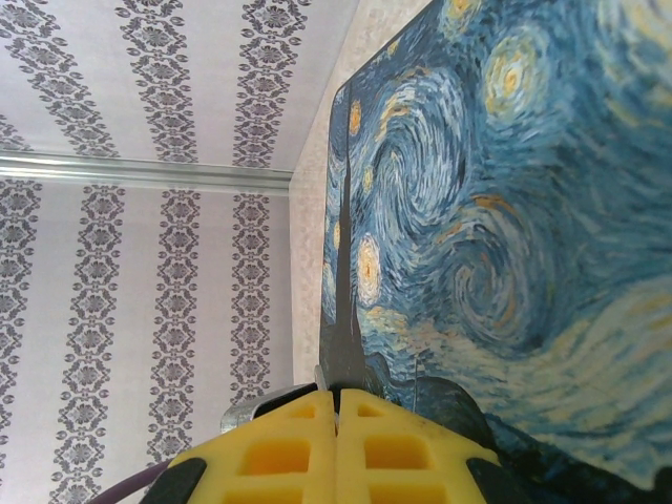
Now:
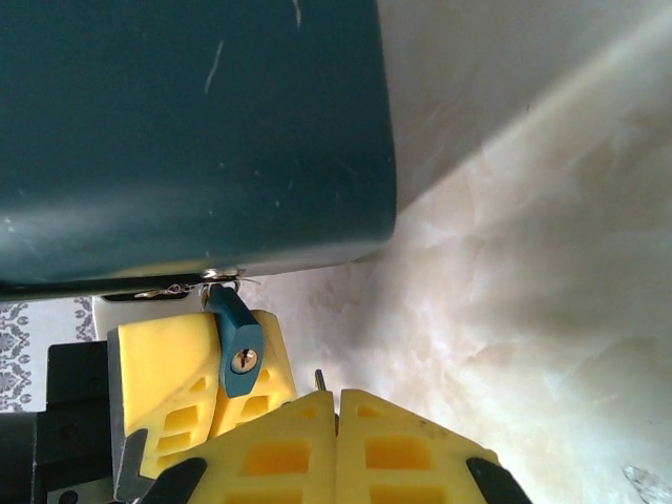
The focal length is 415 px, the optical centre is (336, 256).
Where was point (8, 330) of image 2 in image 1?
[90, 402]
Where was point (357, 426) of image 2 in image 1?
on the gripper
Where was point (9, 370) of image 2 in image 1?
[87, 441]
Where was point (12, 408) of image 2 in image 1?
[84, 481]
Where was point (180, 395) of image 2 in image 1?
out of view
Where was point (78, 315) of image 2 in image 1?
[152, 392]
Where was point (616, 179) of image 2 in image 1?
out of view
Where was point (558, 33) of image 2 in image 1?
out of view
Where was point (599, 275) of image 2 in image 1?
out of view
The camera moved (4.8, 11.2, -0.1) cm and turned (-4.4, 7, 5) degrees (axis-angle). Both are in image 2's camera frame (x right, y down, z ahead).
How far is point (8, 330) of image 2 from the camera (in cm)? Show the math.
Same point in image 1: (90, 402)
Lens distortion: small
Without the rotation = (90, 402) rotated by (4.4, -7, -5) degrees = (37, 402)
Parallax in y = 402 - 330 = 72 px
Pixels from centre = 402 - 256 = 146 px
Depth = (focal length × move down - pixels from centre × move ahead) / parallax = (415 × 11.2 - 146 × (-0.1)) / 72 = (4648 - (-14.6)) / 72 = 4662.6 / 72 = 64.8 cm
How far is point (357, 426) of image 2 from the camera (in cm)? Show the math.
Same point in image 1: it moves with the camera, so can't triangulate
Estimated depth ≈ 7.4 cm
